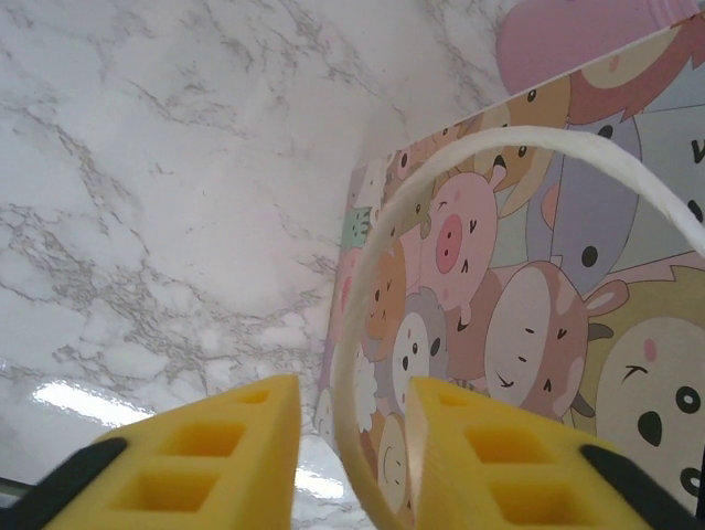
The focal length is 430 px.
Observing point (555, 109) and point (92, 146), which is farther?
point (92, 146)

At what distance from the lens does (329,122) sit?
33.3cm

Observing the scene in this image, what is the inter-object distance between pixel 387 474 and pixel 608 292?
16.3cm

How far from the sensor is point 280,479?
0.244 feet

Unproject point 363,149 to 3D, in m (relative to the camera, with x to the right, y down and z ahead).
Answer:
(0.009, -0.092, 0.345)

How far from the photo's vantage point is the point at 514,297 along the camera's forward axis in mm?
160

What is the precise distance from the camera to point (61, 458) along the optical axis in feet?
0.907

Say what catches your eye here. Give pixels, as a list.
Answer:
- white loop handle [363,332]

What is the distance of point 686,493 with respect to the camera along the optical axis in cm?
10.1

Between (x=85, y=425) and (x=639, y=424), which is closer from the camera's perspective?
(x=639, y=424)

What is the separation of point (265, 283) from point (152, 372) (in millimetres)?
98

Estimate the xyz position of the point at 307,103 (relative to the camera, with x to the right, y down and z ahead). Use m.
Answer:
(-0.034, -0.123, 0.325)

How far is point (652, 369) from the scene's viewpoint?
0.110 meters

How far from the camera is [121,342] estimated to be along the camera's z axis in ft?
0.940

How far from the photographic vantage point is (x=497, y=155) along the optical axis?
0.608 ft

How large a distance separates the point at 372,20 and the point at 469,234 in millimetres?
236

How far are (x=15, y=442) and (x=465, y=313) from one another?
287 mm

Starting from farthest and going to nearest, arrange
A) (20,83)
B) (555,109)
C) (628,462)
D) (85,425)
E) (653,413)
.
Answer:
(85,425), (20,83), (555,109), (653,413), (628,462)
